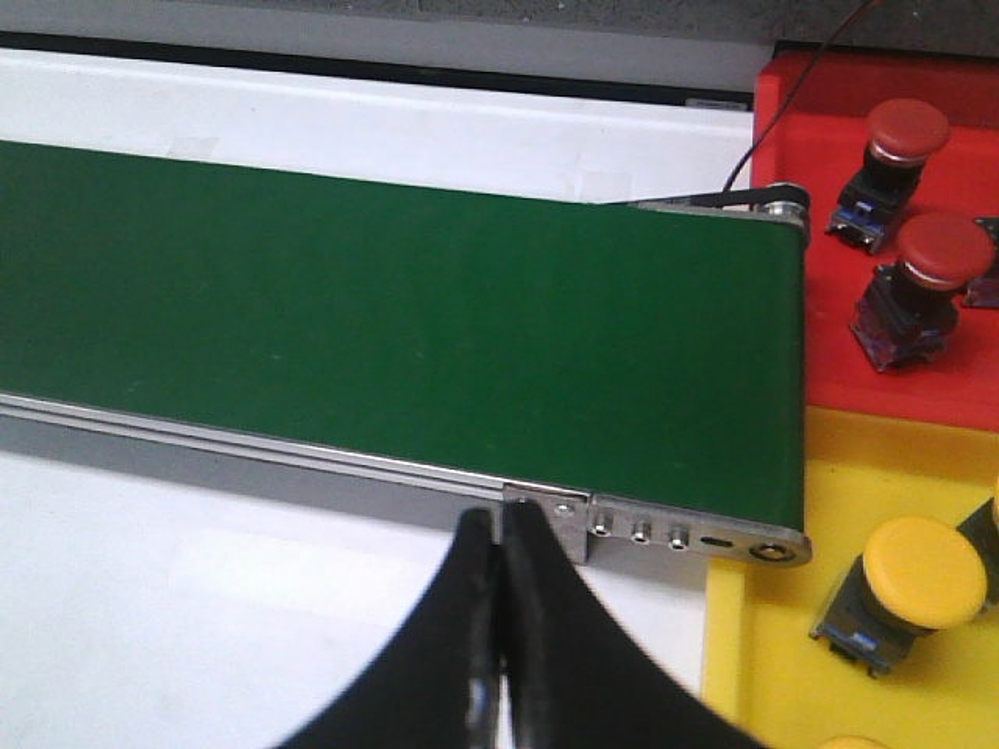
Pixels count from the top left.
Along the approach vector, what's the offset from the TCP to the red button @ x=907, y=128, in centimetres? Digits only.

29.0

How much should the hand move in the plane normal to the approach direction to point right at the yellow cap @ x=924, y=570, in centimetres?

13.9 right, 8.6 down

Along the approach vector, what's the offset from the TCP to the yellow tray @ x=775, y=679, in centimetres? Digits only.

14.9

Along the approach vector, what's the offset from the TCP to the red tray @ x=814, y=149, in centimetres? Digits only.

39.7

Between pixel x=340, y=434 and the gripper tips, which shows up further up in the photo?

pixel x=340, y=434

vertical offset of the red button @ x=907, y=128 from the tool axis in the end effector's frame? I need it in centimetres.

4.3 up

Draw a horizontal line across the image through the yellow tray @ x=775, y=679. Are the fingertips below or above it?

above

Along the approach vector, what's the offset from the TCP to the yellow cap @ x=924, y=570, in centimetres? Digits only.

11.9

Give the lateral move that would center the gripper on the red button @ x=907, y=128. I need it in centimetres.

19.3 right

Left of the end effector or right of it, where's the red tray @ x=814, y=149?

right

